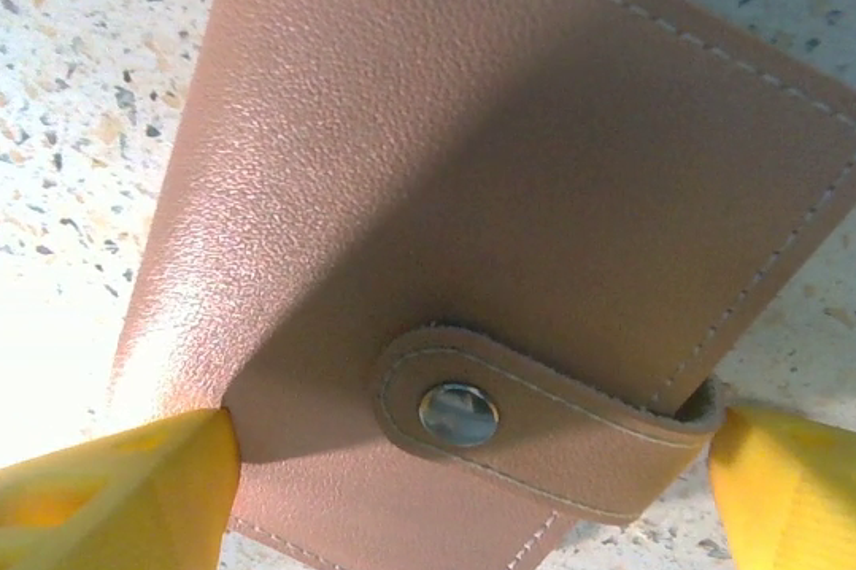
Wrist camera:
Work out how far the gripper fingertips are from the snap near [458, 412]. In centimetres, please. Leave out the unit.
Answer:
1.9
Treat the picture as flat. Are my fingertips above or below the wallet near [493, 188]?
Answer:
Below.
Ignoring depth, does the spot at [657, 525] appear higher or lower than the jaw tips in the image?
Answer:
Lower.
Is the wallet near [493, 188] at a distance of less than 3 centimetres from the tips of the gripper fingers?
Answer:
Nope.
